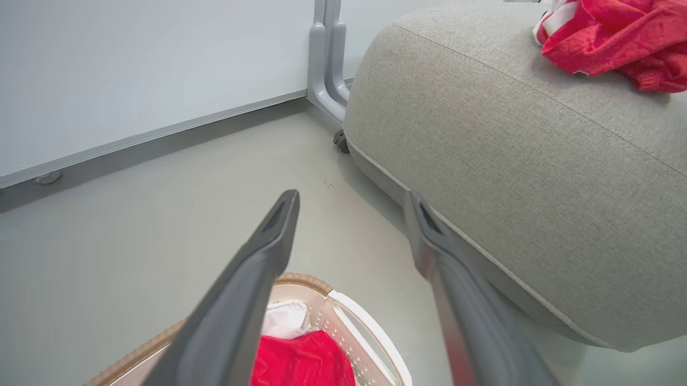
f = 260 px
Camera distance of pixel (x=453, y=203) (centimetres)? 38.8 centimetres from the camera.
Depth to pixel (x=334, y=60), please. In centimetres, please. 67.7 centimetres.
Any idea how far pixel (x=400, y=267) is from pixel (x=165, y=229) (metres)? Around 0.418 metres.
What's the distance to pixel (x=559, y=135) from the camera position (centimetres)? I'd say 27.7 centimetres.
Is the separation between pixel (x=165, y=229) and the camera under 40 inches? yes
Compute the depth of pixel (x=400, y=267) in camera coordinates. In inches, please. I'd estimate 18.6 inches.
